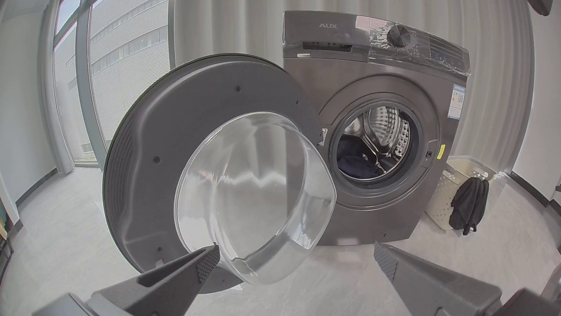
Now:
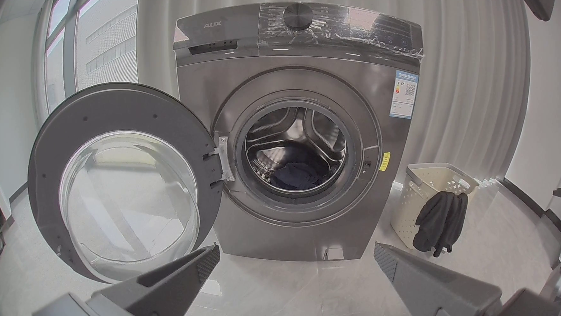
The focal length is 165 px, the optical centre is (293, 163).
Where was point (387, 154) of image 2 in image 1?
[443, 146]
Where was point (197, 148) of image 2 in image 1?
[314, 138]
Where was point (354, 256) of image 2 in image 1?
[403, 236]
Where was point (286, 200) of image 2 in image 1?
[359, 187]
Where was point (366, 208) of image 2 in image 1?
[422, 190]
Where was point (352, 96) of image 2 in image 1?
[426, 101]
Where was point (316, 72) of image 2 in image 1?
[406, 81]
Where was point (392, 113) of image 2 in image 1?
[449, 115]
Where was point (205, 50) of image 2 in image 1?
[319, 47]
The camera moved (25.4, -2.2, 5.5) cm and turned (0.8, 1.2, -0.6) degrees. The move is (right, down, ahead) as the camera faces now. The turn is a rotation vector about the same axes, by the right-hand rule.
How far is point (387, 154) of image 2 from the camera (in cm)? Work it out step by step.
Match in image 1: (443, 146)
Lens distortion: too large to triangulate
Estimated depth: about 39.8 cm
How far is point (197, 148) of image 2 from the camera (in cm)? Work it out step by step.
Match in image 1: (314, 138)
Lens distortion: too large to triangulate
Estimated depth: about 33.1 cm
